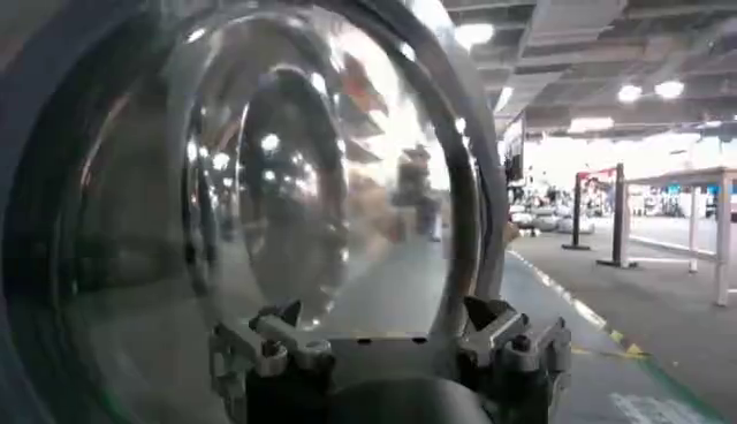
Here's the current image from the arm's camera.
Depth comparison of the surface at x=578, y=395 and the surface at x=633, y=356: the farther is the surface at x=633, y=356.
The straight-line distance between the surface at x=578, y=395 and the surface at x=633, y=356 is 0.49 meters.
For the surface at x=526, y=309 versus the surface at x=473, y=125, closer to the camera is the surface at x=473, y=125.
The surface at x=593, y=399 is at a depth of 1.15 meters.
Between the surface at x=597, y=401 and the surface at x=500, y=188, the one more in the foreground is the surface at x=500, y=188.
